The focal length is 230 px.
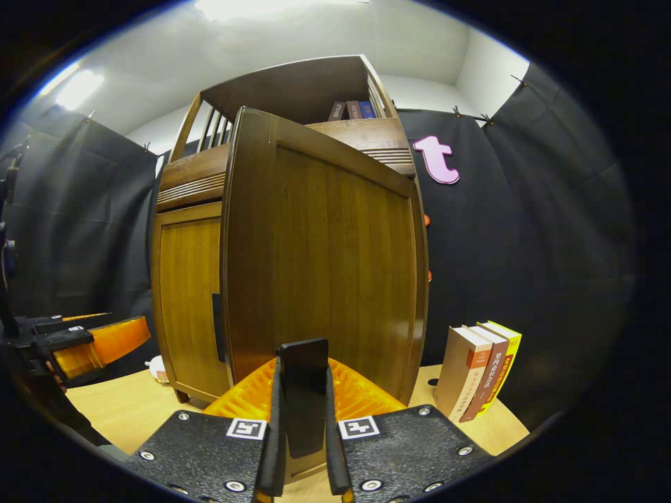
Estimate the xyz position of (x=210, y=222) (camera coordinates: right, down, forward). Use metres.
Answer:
(-0.249, -0.069, 0.398)

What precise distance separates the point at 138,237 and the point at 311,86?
1.21m

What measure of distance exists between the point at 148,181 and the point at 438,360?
1.87 m

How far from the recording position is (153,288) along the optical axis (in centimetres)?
39.8

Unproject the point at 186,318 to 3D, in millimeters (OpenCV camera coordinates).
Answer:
(-324, 171, 393)

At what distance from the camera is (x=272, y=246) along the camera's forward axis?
15.3 cm

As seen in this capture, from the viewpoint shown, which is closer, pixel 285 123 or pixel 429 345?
pixel 285 123

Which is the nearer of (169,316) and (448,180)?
(169,316)

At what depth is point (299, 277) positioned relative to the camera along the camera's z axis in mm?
163

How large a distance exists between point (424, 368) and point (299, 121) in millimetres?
1274

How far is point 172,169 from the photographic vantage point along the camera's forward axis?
0.44 metres

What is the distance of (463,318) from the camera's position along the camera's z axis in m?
0.78

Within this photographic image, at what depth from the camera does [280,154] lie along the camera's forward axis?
166mm

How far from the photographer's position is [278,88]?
585 millimetres

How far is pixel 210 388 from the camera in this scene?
37.8cm

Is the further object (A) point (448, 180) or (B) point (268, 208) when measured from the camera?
(A) point (448, 180)

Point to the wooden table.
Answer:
(131, 405)

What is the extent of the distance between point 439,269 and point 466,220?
266 millimetres
